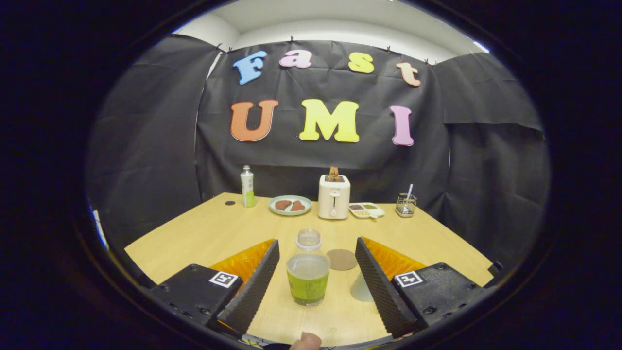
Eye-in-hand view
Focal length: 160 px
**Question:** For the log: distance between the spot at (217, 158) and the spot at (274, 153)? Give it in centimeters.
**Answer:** Around 37.7 centimeters.

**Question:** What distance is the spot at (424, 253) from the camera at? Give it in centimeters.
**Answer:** Around 31.8 centimeters.

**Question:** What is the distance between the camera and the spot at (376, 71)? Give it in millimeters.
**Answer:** Around 756 millimeters.

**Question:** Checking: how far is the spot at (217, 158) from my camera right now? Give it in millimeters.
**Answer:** Around 825 millimeters.

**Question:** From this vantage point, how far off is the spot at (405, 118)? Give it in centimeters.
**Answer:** Around 78.8 centimeters.

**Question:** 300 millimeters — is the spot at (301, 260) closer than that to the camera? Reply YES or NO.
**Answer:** YES.

